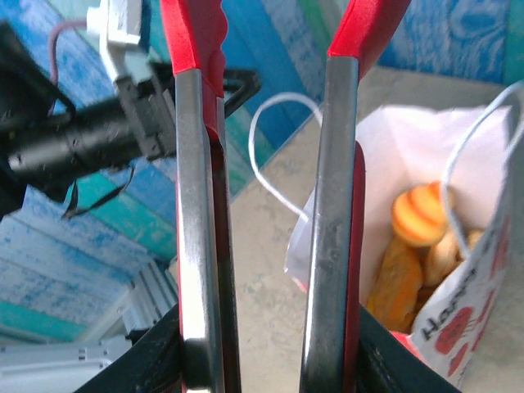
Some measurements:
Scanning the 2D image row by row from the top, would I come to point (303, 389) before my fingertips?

No.

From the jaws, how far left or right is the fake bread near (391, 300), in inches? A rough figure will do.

6 in to the right to line up with the fake bread near (391, 300).

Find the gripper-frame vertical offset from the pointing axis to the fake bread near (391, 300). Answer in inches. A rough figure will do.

The up/down move of the end effector in its own frame that lines it up with the fake bread near (391, 300) is 9 in down.

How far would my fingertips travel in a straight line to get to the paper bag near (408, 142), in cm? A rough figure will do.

roughly 31 cm

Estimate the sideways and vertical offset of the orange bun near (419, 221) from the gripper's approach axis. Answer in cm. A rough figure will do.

The in-plane displacement from the gripper axis to the orange bun near (419, 221) amounts to 17 cm to the right and 12 cm down.

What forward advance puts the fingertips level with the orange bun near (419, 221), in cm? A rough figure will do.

I'd say 24 cm.

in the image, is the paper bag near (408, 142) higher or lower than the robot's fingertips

The paper bag near (408, 142) is higher in the image.

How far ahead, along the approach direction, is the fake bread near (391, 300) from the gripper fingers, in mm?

It's 213 mm.

